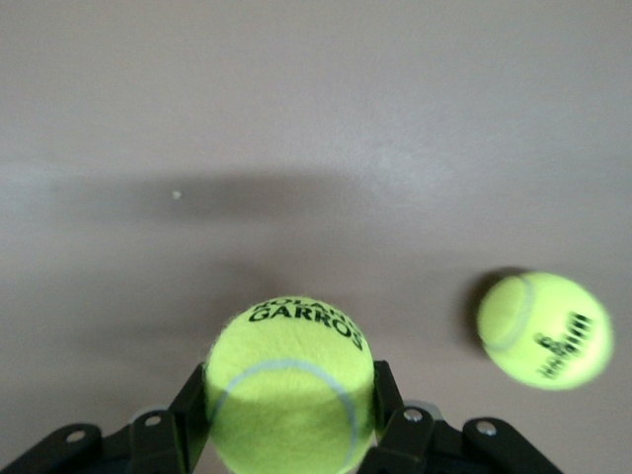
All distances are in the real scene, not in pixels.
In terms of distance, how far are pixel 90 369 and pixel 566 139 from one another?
36.5cm

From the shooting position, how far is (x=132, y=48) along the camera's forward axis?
242 millimetres

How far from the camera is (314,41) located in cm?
24.1

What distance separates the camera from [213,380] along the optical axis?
0.13m

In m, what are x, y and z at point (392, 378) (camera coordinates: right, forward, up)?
(0.027, 0.138, -0.051)

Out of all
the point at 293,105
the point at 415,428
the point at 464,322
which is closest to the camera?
the point at 415,428

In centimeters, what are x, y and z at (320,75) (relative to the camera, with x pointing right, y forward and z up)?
(0.1, 24.3, 10.4)

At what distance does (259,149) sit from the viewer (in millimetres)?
250

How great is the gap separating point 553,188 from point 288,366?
225 millimetres

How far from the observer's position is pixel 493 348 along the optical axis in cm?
22.8

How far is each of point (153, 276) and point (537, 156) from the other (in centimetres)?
27.1

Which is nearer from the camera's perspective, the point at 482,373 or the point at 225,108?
the point at 225,108

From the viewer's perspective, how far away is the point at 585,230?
0.26 metres

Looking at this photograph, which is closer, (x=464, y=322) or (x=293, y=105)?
(x=293, y=105)

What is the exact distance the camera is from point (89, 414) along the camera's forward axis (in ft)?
0.91

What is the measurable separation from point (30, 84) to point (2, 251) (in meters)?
0.11

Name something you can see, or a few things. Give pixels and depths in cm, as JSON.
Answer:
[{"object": "yellow-green tennis ball", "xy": [288, 379], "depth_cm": 11.8}]

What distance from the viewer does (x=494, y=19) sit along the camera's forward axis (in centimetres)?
23.8
